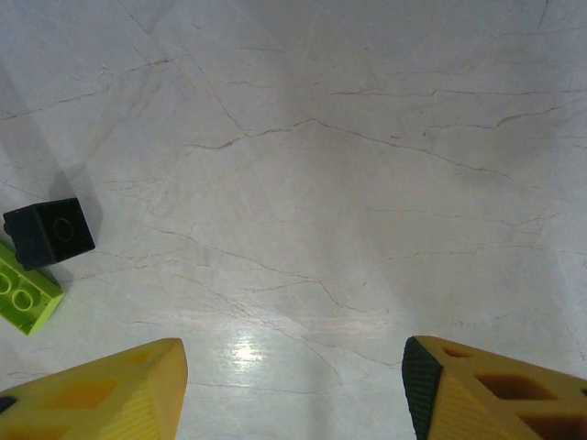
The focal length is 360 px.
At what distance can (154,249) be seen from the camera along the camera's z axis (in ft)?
0.68

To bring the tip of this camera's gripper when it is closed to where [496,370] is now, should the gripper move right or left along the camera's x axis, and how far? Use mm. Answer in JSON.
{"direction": "right", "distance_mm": 39}

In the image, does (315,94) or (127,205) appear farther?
(127,205)

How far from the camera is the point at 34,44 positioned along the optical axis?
0.636ft

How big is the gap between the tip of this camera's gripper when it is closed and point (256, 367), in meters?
0.13

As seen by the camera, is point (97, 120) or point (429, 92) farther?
point (97, 120)

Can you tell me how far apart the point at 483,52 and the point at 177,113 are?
0.15m

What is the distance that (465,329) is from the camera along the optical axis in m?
0.19

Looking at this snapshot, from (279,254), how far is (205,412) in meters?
0.11

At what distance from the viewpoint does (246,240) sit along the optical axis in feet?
0.65

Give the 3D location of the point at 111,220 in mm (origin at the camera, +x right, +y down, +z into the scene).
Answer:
(-102, -1, 206)

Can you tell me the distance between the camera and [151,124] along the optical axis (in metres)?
0.19

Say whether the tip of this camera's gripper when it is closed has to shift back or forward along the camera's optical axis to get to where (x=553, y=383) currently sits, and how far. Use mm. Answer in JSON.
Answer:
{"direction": "back", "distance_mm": 28}

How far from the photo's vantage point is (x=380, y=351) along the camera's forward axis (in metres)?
0.20

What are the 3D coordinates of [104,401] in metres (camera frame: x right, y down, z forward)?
(-0.032, 0.031, 0.061)

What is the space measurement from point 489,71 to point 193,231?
17.1cm

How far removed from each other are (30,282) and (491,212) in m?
0.25

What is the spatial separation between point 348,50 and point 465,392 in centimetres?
16.1

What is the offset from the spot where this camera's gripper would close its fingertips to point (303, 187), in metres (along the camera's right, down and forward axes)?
(0.006, -0.053, 0.097)

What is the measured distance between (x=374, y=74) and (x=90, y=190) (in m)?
0.17

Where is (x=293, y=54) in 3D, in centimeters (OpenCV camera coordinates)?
(0.2, -8.4, 18.0)

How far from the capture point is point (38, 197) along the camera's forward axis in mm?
209

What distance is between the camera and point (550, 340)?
189 millimetres

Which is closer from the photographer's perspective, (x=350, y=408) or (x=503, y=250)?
(x=503, y=250)

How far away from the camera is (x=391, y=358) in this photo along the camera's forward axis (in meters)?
0.20
